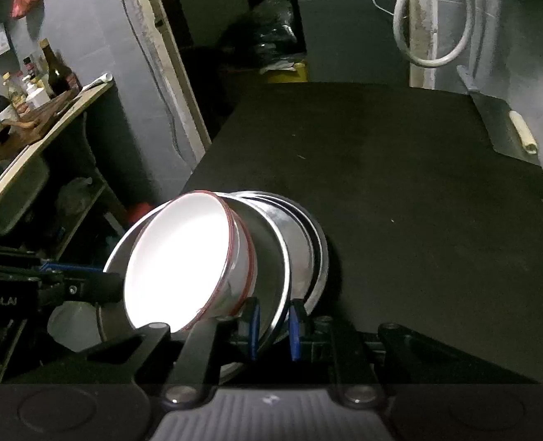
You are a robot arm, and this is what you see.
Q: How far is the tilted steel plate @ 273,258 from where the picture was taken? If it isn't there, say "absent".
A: 6.5in.
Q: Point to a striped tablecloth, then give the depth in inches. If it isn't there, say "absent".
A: absent
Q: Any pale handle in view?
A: Yes.
